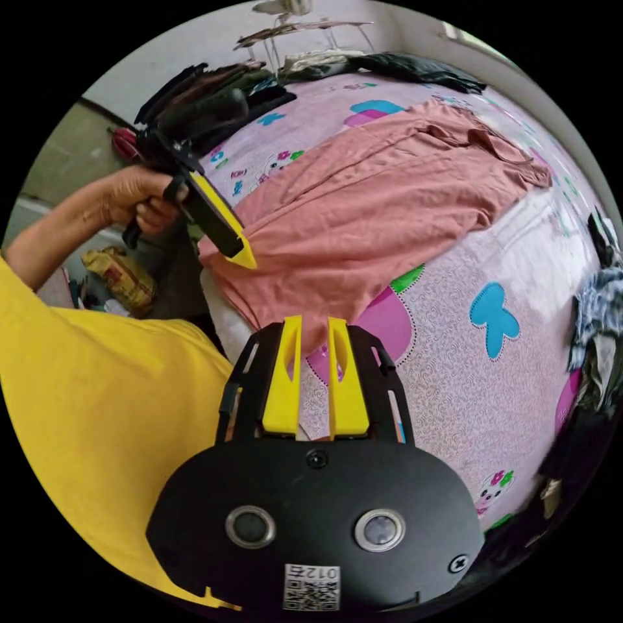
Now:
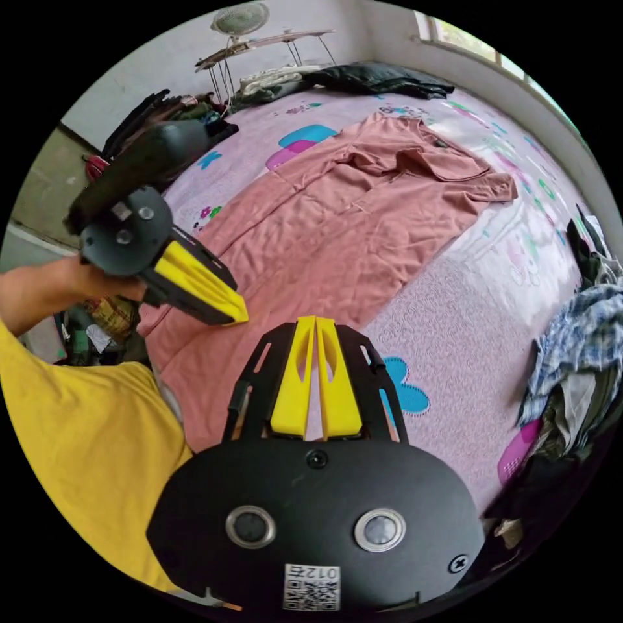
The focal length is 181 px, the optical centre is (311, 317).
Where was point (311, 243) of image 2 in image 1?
[417, 182]
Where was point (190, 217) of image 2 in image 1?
[264, 160]
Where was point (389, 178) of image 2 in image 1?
[463, 150]
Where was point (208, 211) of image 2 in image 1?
[287, 154]
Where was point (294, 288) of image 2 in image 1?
[411, 214]
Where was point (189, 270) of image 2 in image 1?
moved
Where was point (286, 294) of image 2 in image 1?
[403, 218]
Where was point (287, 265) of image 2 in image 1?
[400, 195]
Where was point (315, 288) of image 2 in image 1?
[428, 217]
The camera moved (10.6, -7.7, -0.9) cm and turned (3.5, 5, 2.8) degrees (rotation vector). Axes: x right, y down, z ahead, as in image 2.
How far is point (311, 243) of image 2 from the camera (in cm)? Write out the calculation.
Match in image 1: (417, 182)
Lens distortion: too large to triangulate
Estimated depth ≈ 19.0 cm
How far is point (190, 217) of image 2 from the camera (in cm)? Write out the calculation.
Match in image 1: (264, 160)
Lens distortion: too large to triangulate
Estimated depth ≈ 26.7 cm
